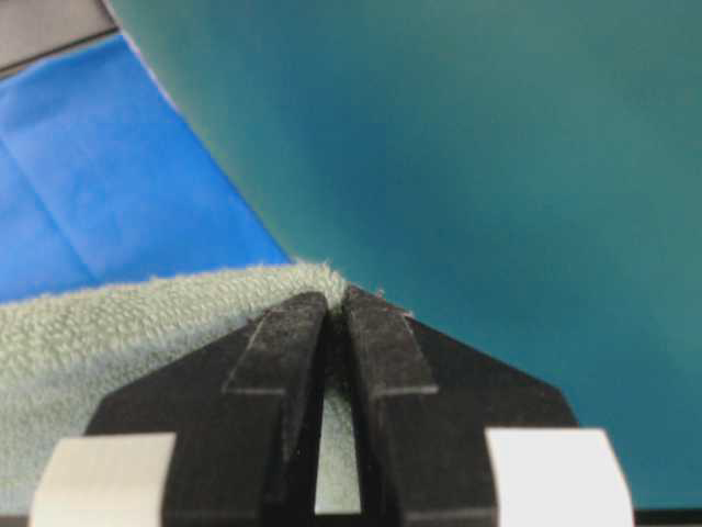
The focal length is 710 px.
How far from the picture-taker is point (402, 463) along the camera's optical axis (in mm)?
77

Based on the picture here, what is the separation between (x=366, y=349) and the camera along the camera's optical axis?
10.7cm

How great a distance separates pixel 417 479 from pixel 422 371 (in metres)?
0.021

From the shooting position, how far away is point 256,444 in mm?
78

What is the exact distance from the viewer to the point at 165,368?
3.81 inches

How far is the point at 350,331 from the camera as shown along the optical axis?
0.395 feet

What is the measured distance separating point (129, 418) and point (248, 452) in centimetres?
1.5

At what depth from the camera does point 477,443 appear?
7.8 centimetres

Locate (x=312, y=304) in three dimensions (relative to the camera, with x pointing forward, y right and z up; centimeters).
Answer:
(13.6, -0.7, -0.6)

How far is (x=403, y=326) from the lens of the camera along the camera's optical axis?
11.8cm

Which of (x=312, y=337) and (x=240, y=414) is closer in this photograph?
(x=240, y=414)

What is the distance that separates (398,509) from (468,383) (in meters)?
0.019

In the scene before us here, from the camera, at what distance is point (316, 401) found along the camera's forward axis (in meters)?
0.124

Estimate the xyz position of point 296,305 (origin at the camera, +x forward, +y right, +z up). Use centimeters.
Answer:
(13.5, -0.9, -0.6)

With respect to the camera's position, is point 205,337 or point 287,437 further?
point 205,337

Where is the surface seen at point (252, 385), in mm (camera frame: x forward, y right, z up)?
(91, -12, -14)

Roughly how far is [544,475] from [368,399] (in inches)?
1.08

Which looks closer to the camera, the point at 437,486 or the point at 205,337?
the point at 437,486

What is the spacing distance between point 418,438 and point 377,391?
0.044ft

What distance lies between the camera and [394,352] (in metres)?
0.104
